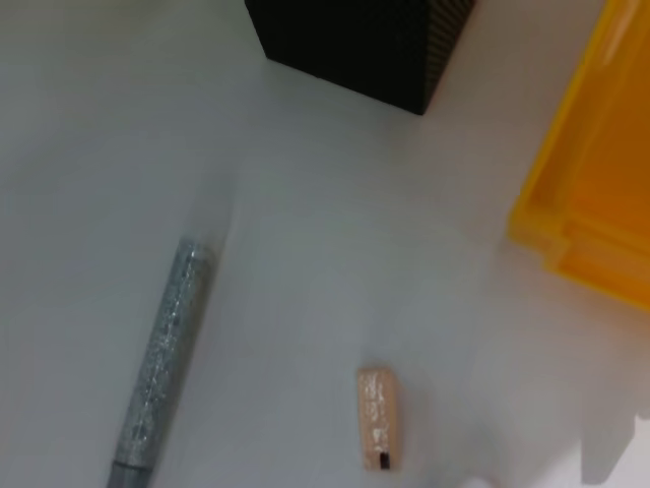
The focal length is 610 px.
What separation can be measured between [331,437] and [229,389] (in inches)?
1.59

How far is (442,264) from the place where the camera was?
8.86 inches

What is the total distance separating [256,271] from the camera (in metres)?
0.232

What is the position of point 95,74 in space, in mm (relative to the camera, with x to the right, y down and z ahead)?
(-99, -72, 262)

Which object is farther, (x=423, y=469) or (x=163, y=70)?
(x=163, y=70)

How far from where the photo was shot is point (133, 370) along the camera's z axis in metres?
0.227

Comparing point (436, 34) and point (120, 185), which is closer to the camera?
point (436, 34)

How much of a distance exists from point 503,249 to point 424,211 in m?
0.032

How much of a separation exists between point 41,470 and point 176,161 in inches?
4.87

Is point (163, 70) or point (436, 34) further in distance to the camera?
point (163, 70)

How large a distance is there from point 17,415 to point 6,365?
0.019 m

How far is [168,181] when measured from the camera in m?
0.245

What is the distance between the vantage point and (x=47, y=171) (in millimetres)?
252

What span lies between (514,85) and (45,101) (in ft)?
0.631

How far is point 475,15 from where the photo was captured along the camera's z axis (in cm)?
25.0

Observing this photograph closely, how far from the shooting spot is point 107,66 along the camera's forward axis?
26.2 centimetres

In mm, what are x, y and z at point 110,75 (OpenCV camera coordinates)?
(-93, -71, 261)

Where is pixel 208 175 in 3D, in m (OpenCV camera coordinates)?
(-0.049, -0.028, 0.244)

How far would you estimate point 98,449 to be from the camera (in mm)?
221

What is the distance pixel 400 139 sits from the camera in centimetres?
24.0

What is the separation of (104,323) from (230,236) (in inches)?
2.24
